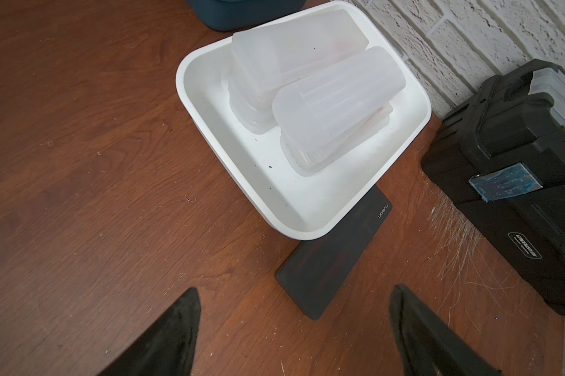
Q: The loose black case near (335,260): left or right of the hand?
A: Right.
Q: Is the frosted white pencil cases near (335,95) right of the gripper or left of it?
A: Right.
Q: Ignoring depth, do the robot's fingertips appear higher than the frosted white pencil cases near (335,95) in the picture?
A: No.
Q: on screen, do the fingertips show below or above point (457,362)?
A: Above.
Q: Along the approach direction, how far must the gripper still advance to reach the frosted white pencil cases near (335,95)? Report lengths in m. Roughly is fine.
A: Roughly 0.23 metres.
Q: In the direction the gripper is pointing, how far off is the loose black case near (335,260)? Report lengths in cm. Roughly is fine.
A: Roughly 15 centimetres.
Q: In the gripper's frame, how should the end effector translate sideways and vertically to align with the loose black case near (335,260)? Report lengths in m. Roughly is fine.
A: 0.05 metres to the right, then 0.14 metres down.
